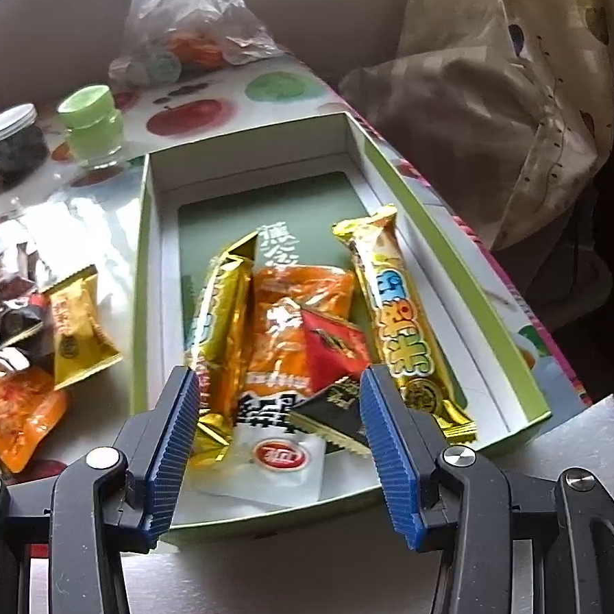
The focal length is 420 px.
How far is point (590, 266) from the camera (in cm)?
55.9
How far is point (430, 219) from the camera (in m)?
0.197
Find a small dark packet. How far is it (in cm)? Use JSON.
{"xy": [329, 414], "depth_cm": 15.1}
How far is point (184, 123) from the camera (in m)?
0.404
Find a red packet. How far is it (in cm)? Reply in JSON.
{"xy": [336, 345], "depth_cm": 17.0}
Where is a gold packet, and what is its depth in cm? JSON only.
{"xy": [408, 349], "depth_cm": 16.1}
